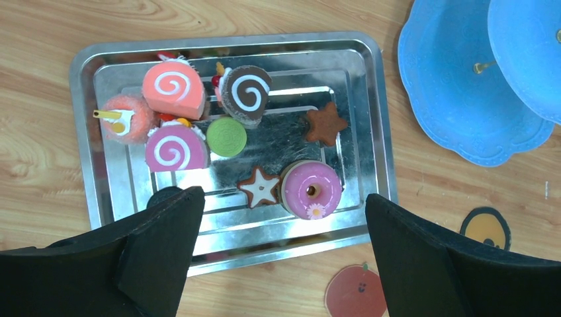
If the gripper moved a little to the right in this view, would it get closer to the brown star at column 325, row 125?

yes

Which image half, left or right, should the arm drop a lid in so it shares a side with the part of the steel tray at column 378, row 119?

right

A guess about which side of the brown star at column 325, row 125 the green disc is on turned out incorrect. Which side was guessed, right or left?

right

